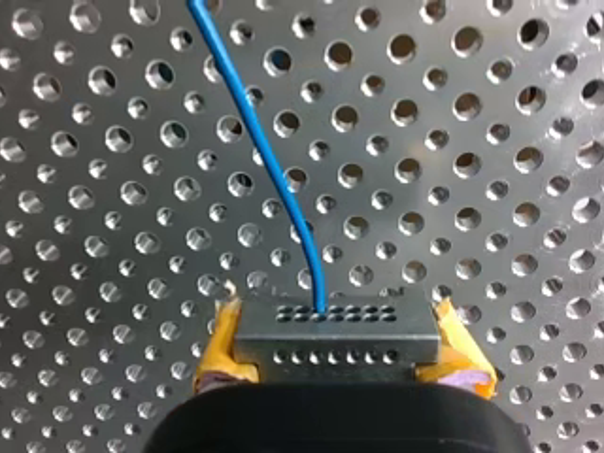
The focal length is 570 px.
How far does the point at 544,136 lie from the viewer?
187 millimetres

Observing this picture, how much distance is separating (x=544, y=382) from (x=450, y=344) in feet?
0.442

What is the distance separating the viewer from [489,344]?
22.2 centimetres

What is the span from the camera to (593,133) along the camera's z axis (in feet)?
0.608

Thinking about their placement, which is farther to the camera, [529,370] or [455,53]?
[529,370]

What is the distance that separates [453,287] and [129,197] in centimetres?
12.7

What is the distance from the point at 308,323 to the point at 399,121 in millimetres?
99

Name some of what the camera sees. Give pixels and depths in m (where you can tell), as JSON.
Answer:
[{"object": "grey connector", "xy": [335, 327], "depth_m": 0.116}, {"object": "blue cable", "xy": [257, 142]}, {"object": "perforated table", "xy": [536, 142], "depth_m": 0.188}]

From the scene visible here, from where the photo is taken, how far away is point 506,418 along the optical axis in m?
0.081

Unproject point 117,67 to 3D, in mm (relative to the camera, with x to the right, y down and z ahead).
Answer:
(-61, -53, 194)

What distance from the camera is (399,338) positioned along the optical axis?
11.1 centimetres

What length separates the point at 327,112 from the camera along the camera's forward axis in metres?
0.192

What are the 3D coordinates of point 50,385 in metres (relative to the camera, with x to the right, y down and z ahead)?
(-0.111, 0.070, 0.255)

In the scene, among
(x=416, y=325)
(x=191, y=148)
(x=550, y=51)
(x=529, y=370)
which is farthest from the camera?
(x=529, y=370)

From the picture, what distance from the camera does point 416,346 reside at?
0.367 ft

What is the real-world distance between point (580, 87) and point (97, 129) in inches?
6.41

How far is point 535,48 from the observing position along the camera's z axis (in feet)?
0.583
